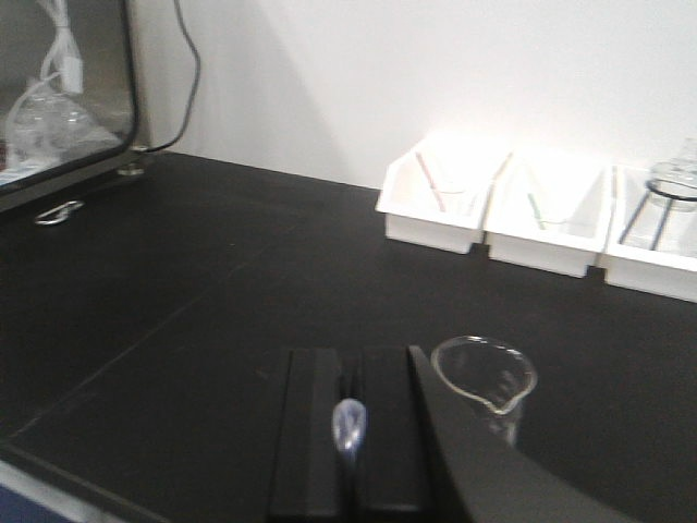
Query: Ranking point (227, 423) and point (539, 203) by distance from the camera, which comes out farther?
Result: Point (539, 203).
Query: I'm wondering how far point (227, 423) is from point (268, 144). I need it in cm.
Result: 71.3 cm.
Query: Depth estimate for point (100, 163), please. I need it in cm.
Result: 97.4 cm.
Query: Is point (268, 144) in front of point (160, 460), as seen from the camera?
Result: No.
